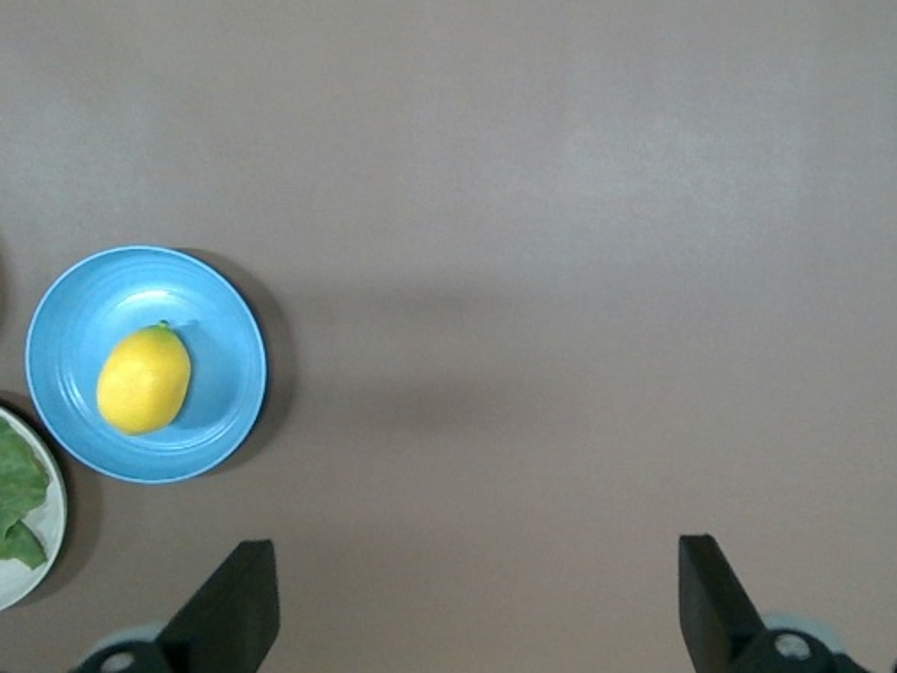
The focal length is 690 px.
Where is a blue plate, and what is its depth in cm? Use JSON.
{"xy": [122, 290], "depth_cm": 56.8}
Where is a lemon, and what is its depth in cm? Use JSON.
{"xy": [145, 373], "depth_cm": 52.0}
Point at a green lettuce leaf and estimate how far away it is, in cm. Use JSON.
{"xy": [0, 476], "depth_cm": 57.9}
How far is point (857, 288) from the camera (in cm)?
57.0
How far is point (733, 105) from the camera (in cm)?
55.9
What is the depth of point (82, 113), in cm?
56.7
